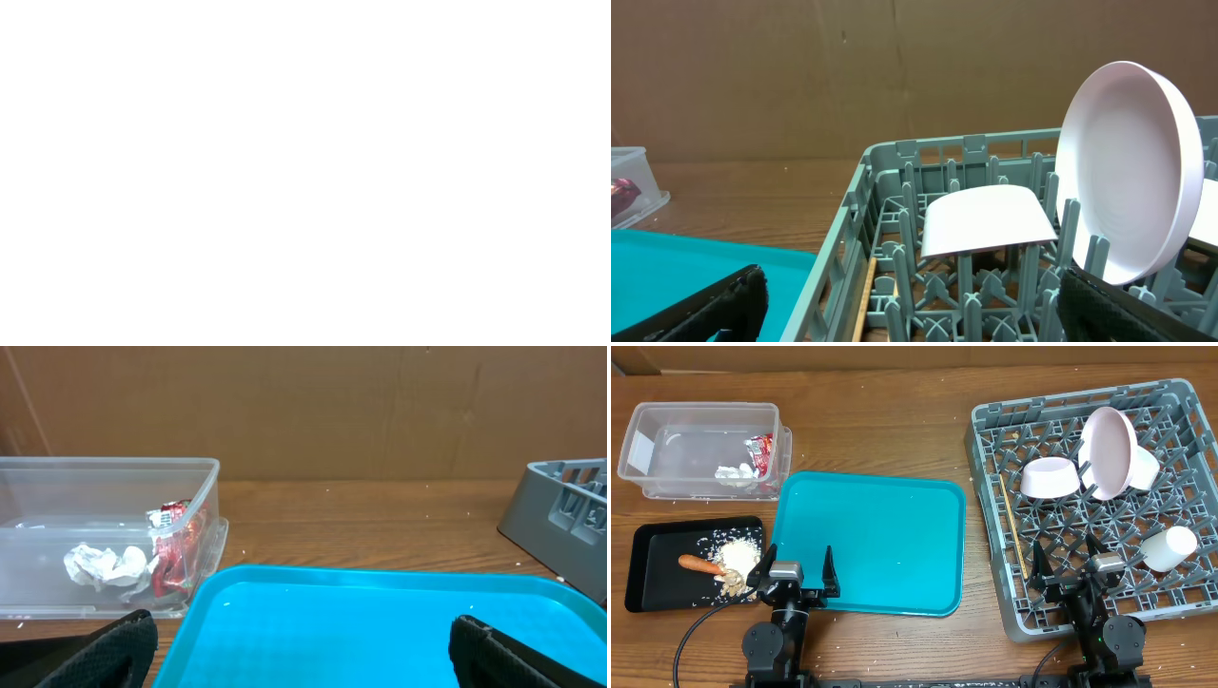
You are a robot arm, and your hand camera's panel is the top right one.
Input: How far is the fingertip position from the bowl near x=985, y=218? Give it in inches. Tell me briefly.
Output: roughly 6.2 inches
